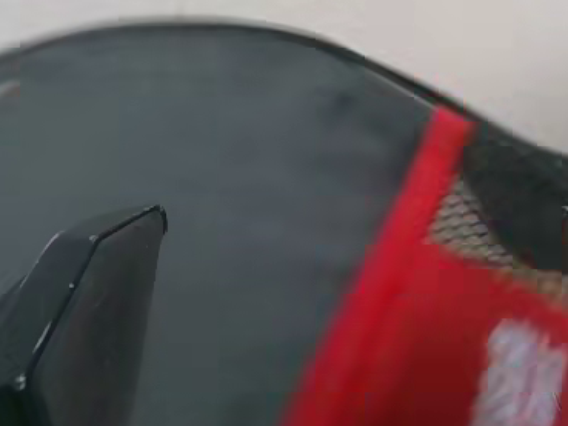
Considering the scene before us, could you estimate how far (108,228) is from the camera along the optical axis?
8.4cm

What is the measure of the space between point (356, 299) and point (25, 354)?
10.2cm

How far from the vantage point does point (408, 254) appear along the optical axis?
0.517 feet

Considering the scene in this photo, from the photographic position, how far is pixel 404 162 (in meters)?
0.187

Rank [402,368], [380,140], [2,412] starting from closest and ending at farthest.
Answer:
1. [2,412]
2. [402,368]
3. [380,140]

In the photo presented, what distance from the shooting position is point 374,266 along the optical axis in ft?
0.522

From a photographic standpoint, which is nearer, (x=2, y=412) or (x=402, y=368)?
(x=2, y=412)

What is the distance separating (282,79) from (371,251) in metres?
0.085

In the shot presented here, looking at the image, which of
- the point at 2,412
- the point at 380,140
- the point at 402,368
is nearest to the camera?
the point at 2,412

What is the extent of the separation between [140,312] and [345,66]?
15.1 centimetres

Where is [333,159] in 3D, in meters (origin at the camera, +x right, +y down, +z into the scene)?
(0.016, -0.017, 0.194)

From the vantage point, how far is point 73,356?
0.069 metres

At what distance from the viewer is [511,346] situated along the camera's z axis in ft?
0.444

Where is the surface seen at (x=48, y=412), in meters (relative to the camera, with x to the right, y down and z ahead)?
(-0.024, 0.020, 0.064)

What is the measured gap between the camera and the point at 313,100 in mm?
212

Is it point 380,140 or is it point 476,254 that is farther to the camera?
point 380,140

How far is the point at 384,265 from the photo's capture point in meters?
0.158

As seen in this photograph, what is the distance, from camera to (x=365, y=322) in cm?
14.8

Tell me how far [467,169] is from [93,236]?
0.122 metres

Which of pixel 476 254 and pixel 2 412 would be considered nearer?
pixel 2 412

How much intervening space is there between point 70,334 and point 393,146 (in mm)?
141

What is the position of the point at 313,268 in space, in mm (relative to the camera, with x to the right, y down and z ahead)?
(8, 15, 168)
